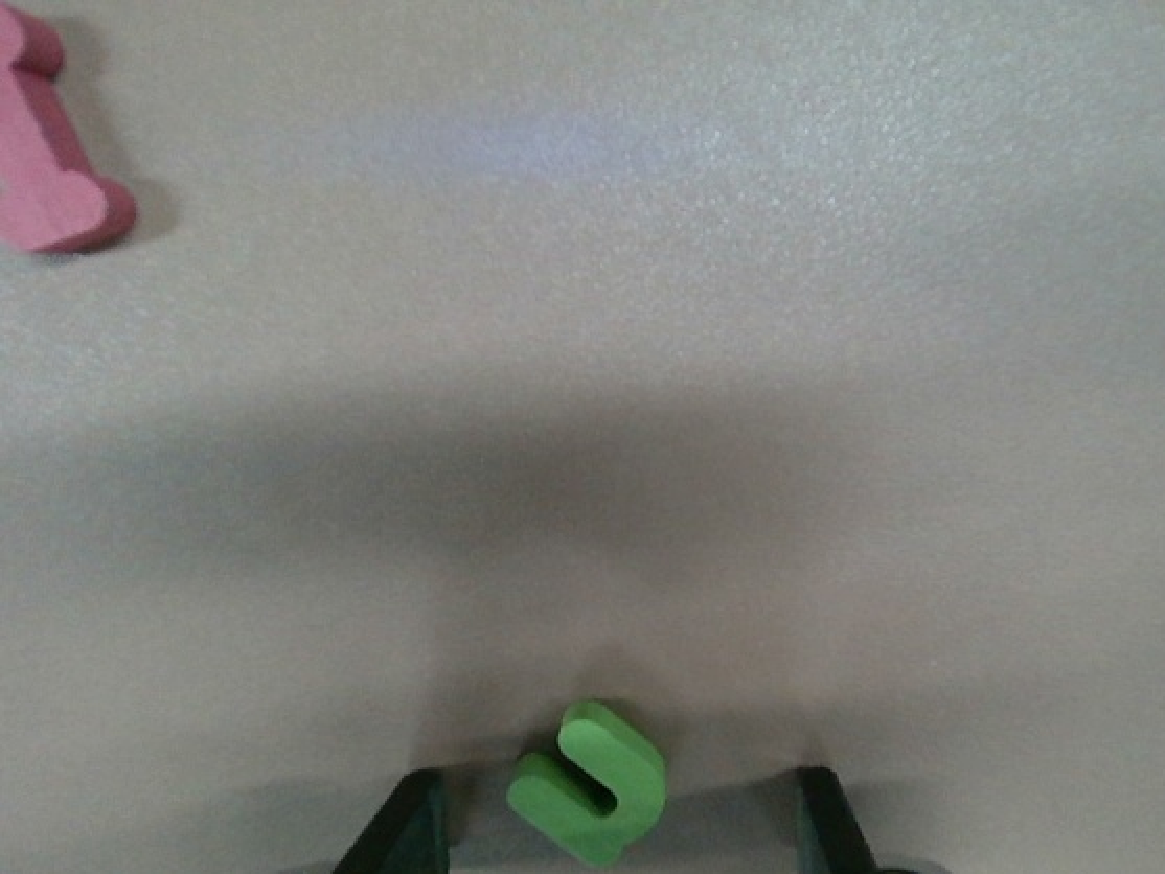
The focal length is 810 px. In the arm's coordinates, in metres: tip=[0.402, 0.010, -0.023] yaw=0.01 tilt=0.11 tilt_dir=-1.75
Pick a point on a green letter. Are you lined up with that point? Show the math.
Green letter: pixel (632, 793)
Going straight down, the gripper lands at: (620, 799)
Gap right in the picture ≈ 0.004 m
Gap up in the picture ≈ 0.014 m
Picture right, in the arm's axes = (cos(yaw), sin(yaw)) = (cos(0.01), sin(0.01)) = (1.000, 0.010)
Picture up, in the arm's axes = (-sin(yaw), cos(yaw)) = (-0.010, 1.000)
Move = gap right × picture right + gap up × picture up = 0.004 × (1.000, 0.010) + 0.014 × (-0.010, 1.000) = (0.004, 0.014) m
Goal = tip + move = (0.402, 0.010) + (0.004, 0.014) = (0.406, 0.024) m
Length of the move = √(0.004² + 0.014²) = 0.015 m
Lined up (within 0.02 m)? 0.015 < 0.02, so yes
